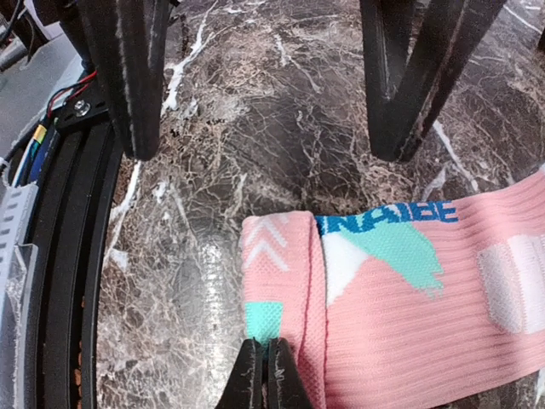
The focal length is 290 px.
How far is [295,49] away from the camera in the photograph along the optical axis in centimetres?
19.0

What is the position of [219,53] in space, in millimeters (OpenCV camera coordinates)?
(-35, -118, 205)

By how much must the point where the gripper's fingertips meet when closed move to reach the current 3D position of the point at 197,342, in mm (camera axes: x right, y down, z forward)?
(-28, 5, 16)

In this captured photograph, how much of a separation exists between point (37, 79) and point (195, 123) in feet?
0.989

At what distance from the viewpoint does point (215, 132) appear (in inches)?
6.38

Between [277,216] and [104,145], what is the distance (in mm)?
140

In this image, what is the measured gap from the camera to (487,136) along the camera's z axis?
0.129 metres

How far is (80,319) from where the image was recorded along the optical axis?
0.404 feet

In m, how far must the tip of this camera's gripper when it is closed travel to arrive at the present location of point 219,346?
0.023

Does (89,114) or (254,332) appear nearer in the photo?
(254,332)

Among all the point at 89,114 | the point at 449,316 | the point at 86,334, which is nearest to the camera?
the point at 449,316

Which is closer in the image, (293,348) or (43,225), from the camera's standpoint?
(293,348)

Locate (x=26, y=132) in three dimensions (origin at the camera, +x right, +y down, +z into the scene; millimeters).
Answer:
(-233, -71, 215)

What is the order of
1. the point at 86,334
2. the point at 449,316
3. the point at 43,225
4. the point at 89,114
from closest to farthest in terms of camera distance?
1. the point at 449,316
2. the point at 86,334
3. the point at 43,225
4. the point at 89,114

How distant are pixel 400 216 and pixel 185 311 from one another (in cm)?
9.8

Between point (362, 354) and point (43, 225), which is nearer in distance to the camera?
point (362, 354)

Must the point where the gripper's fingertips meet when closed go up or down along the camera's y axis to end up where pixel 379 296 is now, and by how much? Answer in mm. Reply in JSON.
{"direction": "up", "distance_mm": 18}

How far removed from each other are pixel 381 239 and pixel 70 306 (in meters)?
0.156

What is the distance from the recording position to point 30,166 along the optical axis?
19.8 cm

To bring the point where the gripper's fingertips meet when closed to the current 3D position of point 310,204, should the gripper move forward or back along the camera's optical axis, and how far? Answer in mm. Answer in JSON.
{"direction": "forward", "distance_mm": 36}

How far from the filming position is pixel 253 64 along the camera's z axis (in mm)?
188

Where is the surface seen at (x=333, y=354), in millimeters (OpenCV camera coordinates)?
(25, 53, 93)

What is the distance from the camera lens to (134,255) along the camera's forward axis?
134mm

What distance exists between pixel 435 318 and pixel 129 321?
0.423 feet

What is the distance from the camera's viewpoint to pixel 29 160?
7.82 inches

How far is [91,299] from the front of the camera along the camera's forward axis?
12.6 centimetres

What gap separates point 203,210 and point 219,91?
87 mm
